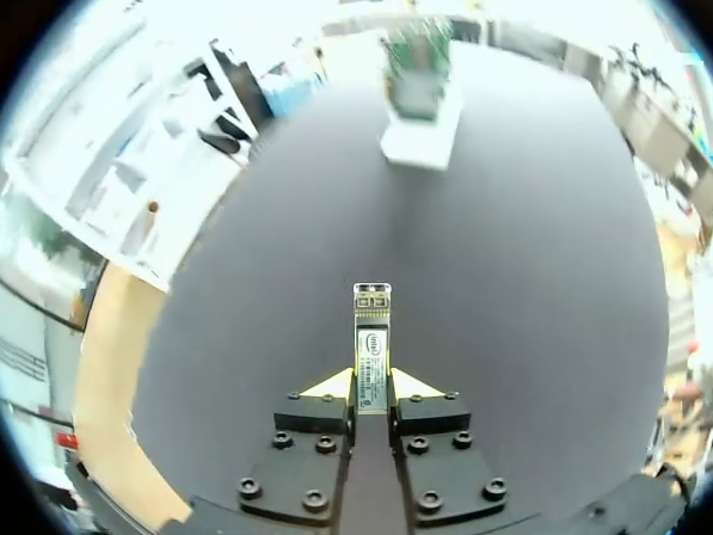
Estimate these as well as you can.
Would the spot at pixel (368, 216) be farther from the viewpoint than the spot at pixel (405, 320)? yep
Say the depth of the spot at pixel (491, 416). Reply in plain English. Looks like 15.8 cm.
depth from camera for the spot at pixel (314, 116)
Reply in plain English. It's 39.6 cm away.
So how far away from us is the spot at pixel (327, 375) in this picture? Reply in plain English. Maybe 20.4 cm.
